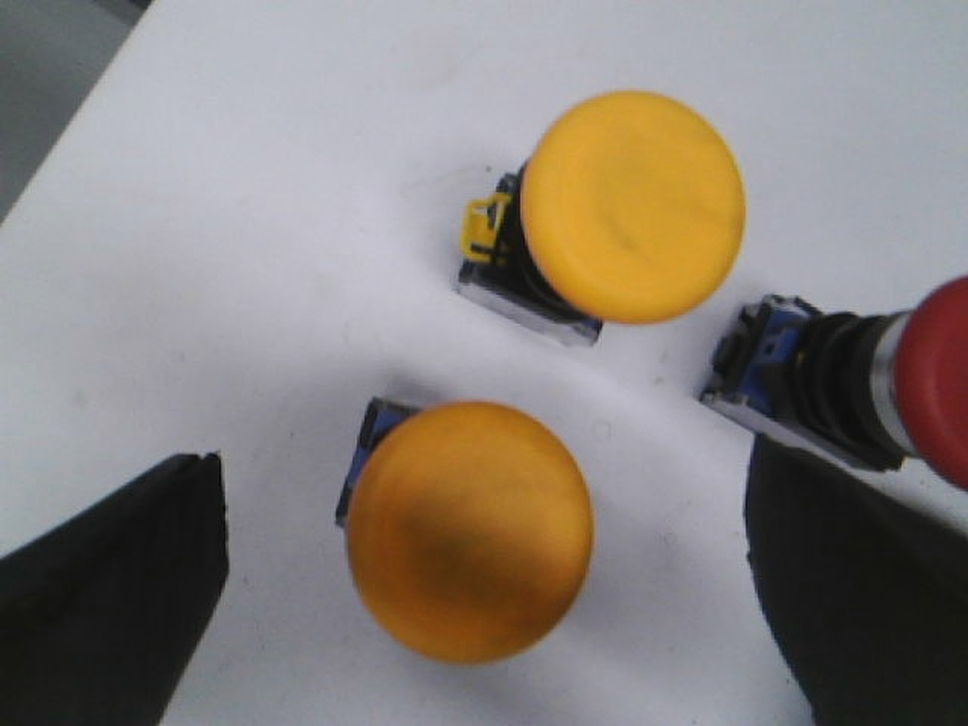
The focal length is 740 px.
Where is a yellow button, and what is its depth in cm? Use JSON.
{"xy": [468, 528], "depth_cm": 11.3}
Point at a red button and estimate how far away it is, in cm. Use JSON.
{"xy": [894, 386], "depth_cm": 13.2}
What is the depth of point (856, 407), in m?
0.151
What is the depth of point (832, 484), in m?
0.088
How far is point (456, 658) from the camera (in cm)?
11.2
